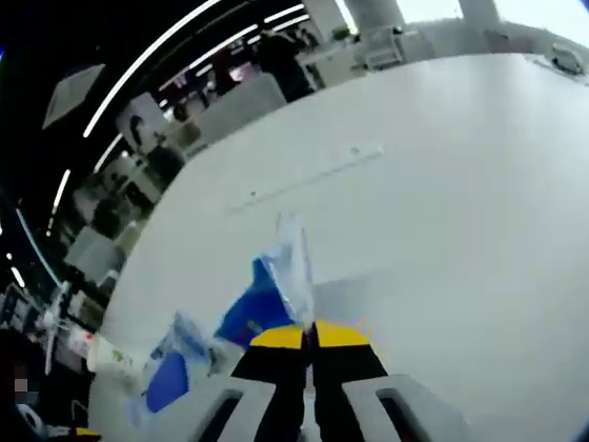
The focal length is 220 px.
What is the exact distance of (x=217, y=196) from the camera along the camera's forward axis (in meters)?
0.496

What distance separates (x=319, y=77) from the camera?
262.1 cm

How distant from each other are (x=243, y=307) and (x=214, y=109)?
103.9 cm

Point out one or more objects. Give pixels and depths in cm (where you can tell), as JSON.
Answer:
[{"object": "large packet", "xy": [170, 372], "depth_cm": 20.1}, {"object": "white strip", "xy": [309, 179], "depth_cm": 36.2}, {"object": "small blue packet", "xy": [277, 281]}, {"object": "cup", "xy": [115, 357]}]

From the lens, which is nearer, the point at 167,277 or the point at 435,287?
the point at 435,287

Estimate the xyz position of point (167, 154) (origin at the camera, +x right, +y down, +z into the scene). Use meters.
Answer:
(-1.972, -1.036, 2.969)

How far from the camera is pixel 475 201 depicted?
189mm

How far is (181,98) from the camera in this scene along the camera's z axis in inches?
108.73

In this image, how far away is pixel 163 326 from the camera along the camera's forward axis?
0.925 feet

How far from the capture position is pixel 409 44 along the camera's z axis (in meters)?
2.004

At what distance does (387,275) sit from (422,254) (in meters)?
0.040

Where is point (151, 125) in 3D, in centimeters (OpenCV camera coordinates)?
(-226.0, -150.1, 277.9)

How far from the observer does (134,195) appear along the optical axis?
10.536 ft

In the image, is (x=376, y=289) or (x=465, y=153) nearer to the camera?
(x=376, y=289)

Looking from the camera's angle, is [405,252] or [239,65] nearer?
[405,252]

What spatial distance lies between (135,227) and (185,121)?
1.572 meters

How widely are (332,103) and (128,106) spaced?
3862 mm

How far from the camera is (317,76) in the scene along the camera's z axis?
2606 millimetres
